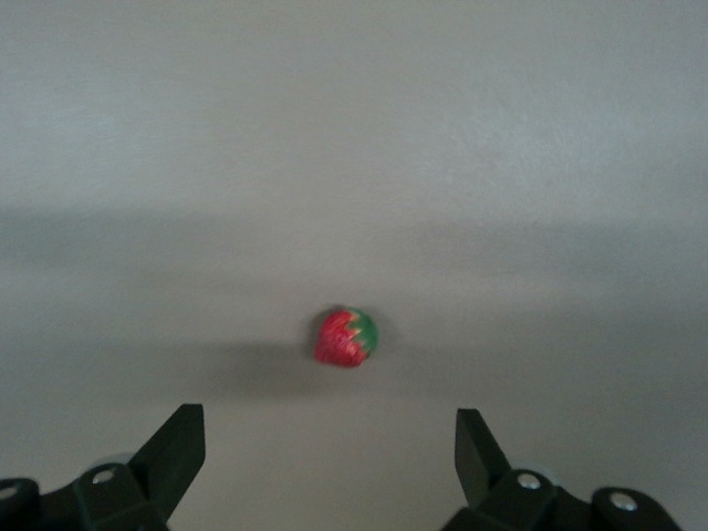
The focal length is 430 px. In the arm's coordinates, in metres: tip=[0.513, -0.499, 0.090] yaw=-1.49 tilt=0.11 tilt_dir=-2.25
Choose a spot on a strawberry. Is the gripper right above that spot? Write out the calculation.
Strawberry: pixel (347, 337)
Spot straight below the gripper: (327, 360)
Error right in the image ~ 0.011 m
Error up in the image ~ 0.013 m
Image right, in the arm's axes = (cos(yaw), sin(yaw)) = (cos(-1.49), sin(-1.49)) = (0.081, -0.997)
Image up, in the arm's axes = (-sin(yaw), cos(yaw)) = (0.997, 0.081)
Move = error right * image right + error up * image up = 0.011 * (0.081, -0.997) + 0.013 * (0.997, 0.081) = (0.014, -0.010) m
New position = tip + move = (0.513, -0.499) + (0.014, -0.010) = (0.527, -0.509) m
Distance to move = sqrt(0.014**2 + (-0.010)**2) = 0.017 m
Lined up (within 0.02 m)? 0.017 < 0.02, so yes
